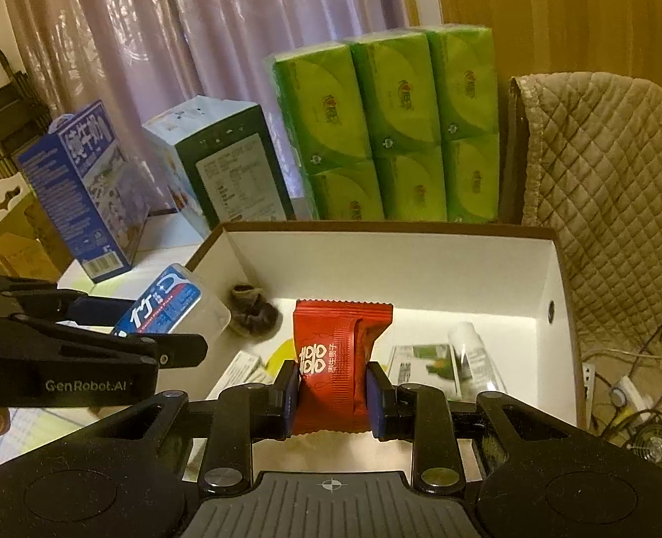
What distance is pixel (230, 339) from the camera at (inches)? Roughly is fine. about 16in
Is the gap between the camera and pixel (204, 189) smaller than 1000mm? yep
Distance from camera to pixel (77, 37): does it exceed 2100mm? nope
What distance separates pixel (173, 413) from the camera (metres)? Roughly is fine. about 0.08m
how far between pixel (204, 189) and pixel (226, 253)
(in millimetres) about 106mm
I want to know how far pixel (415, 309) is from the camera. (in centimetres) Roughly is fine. about 40cm
